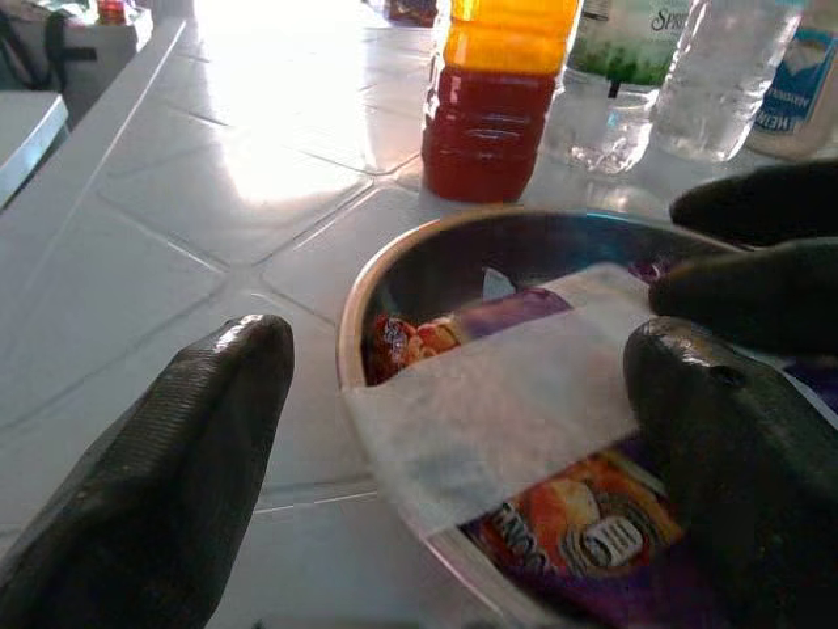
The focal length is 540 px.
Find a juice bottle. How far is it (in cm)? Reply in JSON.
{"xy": [499, 55], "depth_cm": 24.6}
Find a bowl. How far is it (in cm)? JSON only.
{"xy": [428, 271], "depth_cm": 16.6}
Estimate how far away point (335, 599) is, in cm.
10.7
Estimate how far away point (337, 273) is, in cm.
21.2
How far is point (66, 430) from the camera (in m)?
0.138
